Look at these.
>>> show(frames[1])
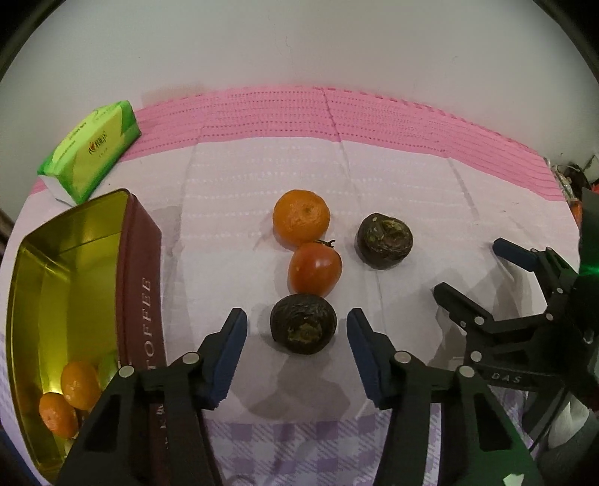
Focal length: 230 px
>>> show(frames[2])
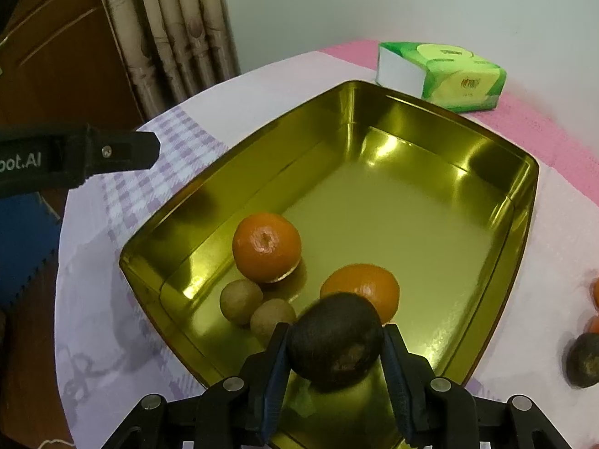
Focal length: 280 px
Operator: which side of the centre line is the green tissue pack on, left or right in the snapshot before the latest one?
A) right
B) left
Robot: B
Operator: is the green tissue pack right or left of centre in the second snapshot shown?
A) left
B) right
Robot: B
